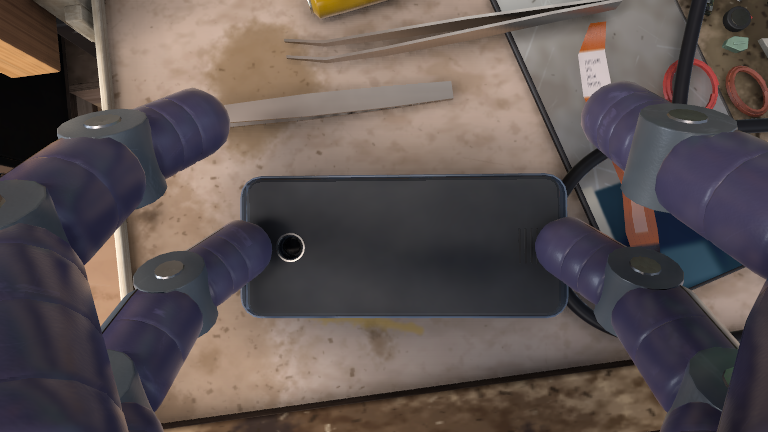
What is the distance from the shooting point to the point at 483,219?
171 millimetres

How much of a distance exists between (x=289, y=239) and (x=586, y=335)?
0.409 ft

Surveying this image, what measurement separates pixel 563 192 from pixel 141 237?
0.545 feet

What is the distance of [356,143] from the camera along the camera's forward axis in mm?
207

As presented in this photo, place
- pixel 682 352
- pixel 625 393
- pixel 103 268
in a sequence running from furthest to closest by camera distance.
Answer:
pixel 103 268, pixel 625 393, pixel 682 352

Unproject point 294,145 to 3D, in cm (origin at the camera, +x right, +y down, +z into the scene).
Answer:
(-3.7, -2.9, 20.7)

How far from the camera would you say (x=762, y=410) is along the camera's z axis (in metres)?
0.049

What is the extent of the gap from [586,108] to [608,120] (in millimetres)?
12

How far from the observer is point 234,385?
200 mm

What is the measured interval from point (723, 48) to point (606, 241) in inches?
4.93

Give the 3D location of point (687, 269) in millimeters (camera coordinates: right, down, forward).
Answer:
(122, 22, 200)

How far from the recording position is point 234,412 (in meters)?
0.200

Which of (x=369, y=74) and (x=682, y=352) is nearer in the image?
(x=682, y=352)

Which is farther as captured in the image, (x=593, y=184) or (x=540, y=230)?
(x=593, y=184)

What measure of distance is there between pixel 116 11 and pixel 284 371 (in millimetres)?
167

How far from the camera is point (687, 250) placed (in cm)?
20.1

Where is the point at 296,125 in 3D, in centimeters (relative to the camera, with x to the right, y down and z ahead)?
(-3.6, -3.8, 20.7)

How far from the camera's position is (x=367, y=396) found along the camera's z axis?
199 mm

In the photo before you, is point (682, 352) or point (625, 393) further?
point (625, 393)

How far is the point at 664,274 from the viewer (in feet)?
0.436

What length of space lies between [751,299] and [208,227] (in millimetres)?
223

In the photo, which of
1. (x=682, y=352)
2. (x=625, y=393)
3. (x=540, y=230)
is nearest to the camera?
(x=682, y=352)

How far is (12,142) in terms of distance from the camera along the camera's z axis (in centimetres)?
64.7
